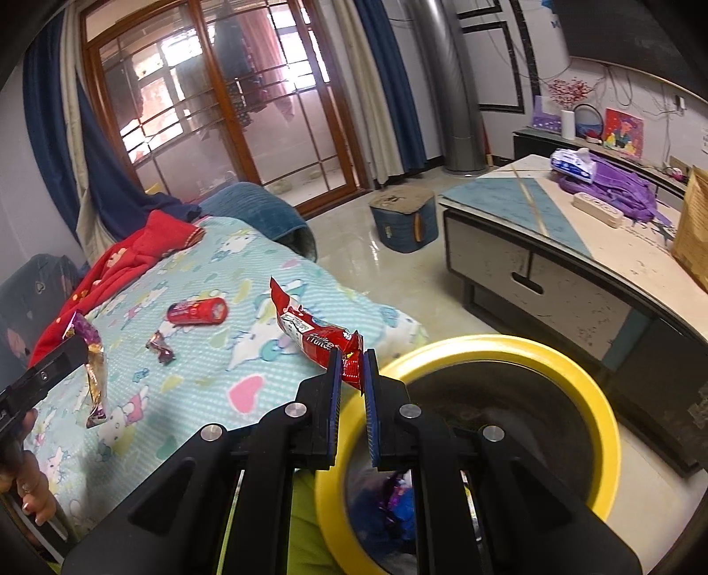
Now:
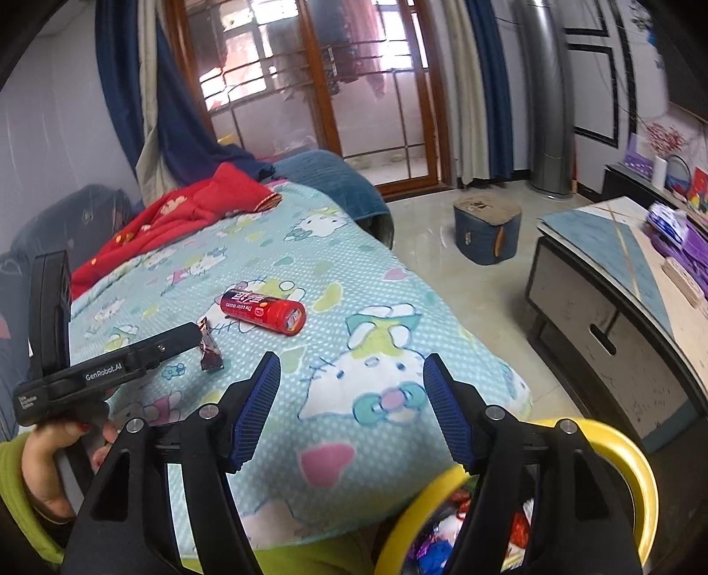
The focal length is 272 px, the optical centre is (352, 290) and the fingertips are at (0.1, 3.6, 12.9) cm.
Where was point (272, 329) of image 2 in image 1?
[205, 322]
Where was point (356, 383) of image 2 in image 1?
[262, 337]
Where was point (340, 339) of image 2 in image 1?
[251, 315]
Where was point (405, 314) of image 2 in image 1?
[296, 287]
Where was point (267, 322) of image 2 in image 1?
[200, 318]
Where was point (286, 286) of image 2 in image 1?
[213, 293]
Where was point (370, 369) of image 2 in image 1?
[270, 326]
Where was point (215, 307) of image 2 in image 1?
[164, 323]
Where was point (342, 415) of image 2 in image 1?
[253, 359]
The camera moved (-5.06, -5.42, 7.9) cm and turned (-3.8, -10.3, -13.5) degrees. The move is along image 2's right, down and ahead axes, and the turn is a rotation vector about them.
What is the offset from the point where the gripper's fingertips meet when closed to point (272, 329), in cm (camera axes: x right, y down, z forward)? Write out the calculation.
Match in image 1: (205, 322)
Lens distortion: large, but it mostly cancels out here
Without the rotation = (205, 322) rotated by (3.8, 10.3, 13.5) degrees = (262, 275)
Disparity in y = 275 − 329 = -54 px
Pixels from centre = 275 − 290 = -15 px
Depth = (focal length × move down − pixels from centre × move ahead) / disparity = (272 × (-5.42) − (-15) × 7.9) / (-54) = (-1474.24 − (-118.5)) / (-54) = -1355.74 / (-54) = 25.1 cm
Right of the camera ≈ -7.6 cm
Down from the camera ≈ 3.7 cm
Offset = (right, down, depth) − fingertips = (-7.6, 3.7, 25.1) − (0.1, 3.6, 12.9) = (-7.7, 0.1, 12.2) cm
Between the fingers? no
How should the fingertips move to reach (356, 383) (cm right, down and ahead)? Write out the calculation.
Match in image 1: (262, 337)
Lens distortion: small
Without the rotation = (262, 337) rotated by (3.8, 10.3, 13.5) degrees = (308, 302)
Disparity in y = 302 − 383 = -81 px
Pixels from centre = 302 − 290 = 12 px
Depth = (focal length × move down − pixels from centre × move ahead) / disparity = (272 × (-5.42) − 12 × 7.9) / (-81) = (-1474.24 − 94.8) / (-81) = -1569.04 / (-81) = 19.4 cm
Right of the camera ≈ 0.4 cm
Down from the camera ≈ 6.9 cm
Offset = (right, down, depth) − fingertips = (0.4, 6.9, 19.4) − (0.1, 3.6, 12.9) = (0.3, 3.3, 6.5) cm
Between the fingers? no
